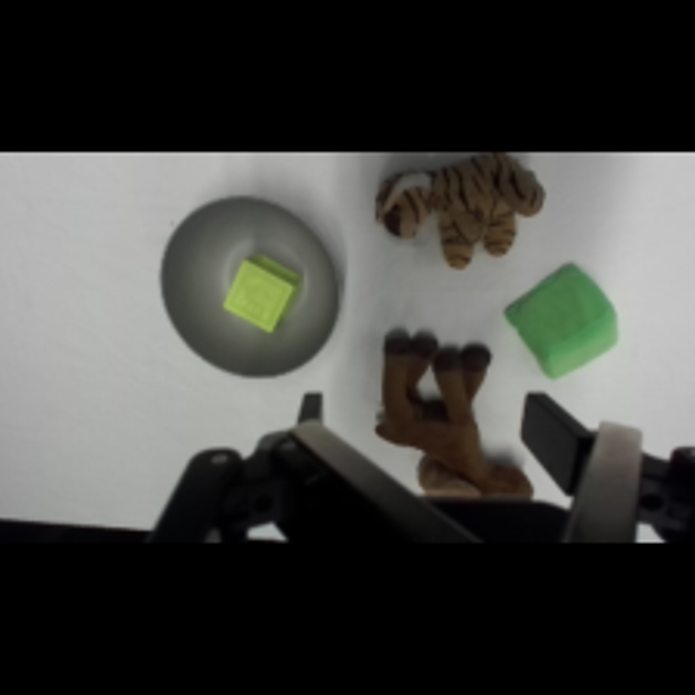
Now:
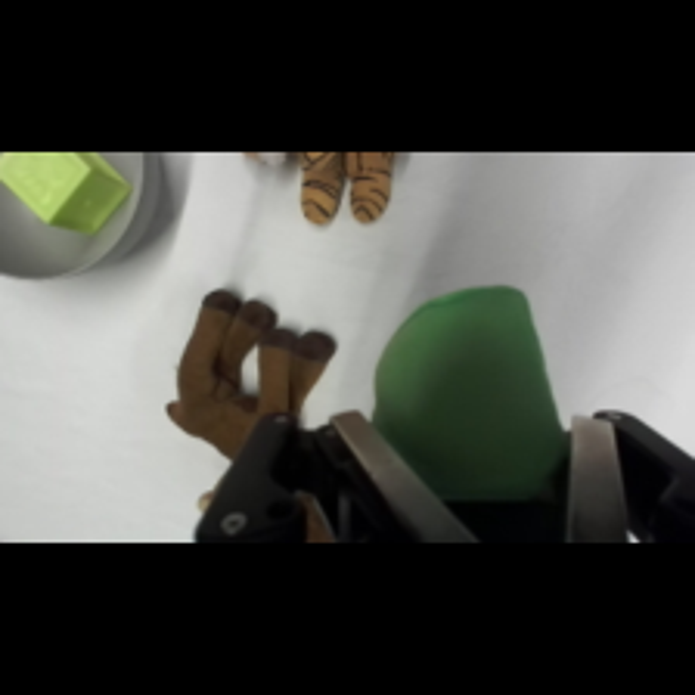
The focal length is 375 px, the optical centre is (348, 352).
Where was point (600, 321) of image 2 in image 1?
out of view
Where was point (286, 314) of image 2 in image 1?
[445, 338]
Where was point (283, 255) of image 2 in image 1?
[433, 296]
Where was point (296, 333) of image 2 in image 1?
[455, 350]
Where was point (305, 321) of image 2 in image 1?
[460, 339]
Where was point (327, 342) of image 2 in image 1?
[485, 355]
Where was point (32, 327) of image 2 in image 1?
[255, 394]
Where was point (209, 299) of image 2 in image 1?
[388, 347]
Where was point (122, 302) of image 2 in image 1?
[316, 361]
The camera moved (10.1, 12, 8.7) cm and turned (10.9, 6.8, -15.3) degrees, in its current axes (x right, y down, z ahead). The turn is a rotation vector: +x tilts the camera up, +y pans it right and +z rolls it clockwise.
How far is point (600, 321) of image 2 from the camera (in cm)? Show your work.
In image 1: out of view, so can't triangulate
Estimated depth ≈ 32.3 cm
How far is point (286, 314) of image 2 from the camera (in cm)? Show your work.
In image 1: (445, 338)
Lens distortion: small
With the camera's turn undone = (445, 338) rotated by (-10.9, -6.8, 15.3) degrees = (391, 429)
Disparity in y = 429 - 314 = 115 px
Pixels from centre = 429 - 352 = 77 px
Depth = (focal length · move down - pixels from centre · move ahead) / disparity = (375 · 12 - 77 · 8.7) / 115 = (4500 - 669.9) / 115 = 3830.1 / 115 = 33.3 cm
